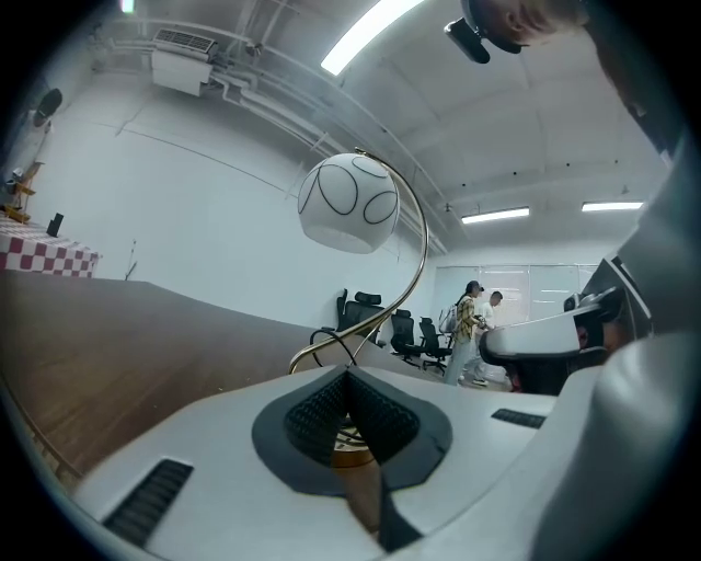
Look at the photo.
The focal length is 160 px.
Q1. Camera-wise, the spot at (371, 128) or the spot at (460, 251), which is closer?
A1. the spot at (371, 128)

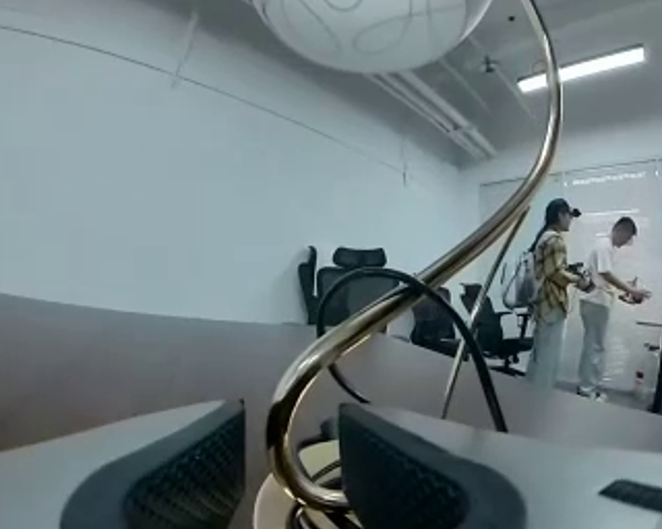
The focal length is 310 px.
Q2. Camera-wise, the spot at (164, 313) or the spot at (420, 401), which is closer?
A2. the spot at (420, 401)

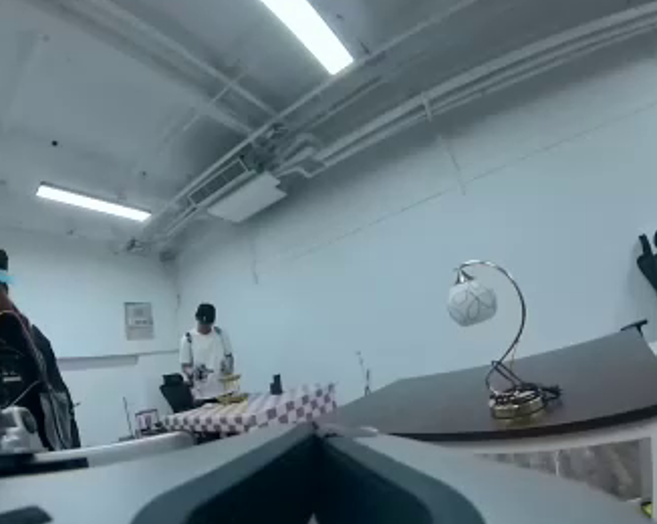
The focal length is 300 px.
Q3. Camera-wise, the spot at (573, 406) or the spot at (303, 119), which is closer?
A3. the spot at (573, 406)

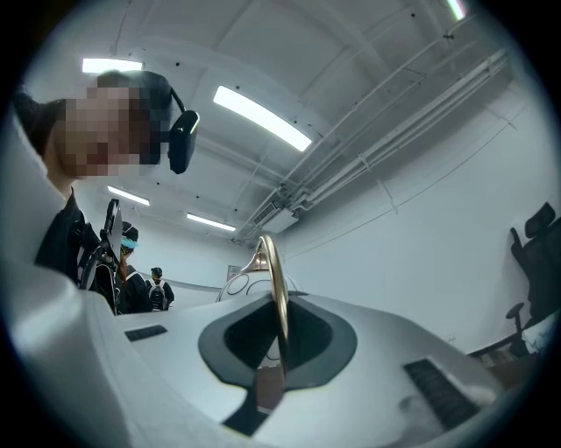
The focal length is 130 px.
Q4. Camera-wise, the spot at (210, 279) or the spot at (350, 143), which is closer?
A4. the spot at (350, 143)

